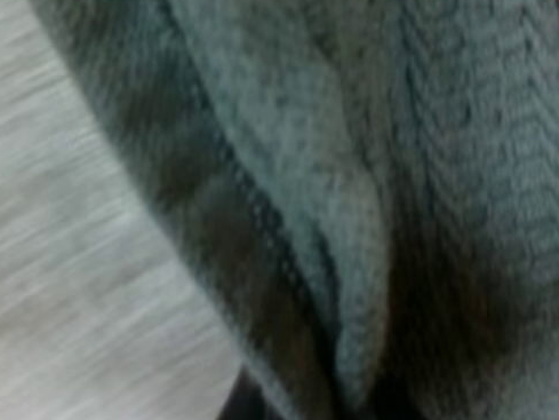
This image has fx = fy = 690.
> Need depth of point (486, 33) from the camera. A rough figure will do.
around 13cm
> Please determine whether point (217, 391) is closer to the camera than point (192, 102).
no
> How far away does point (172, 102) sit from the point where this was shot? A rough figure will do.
around 12cm
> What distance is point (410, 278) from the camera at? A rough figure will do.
around 14cm
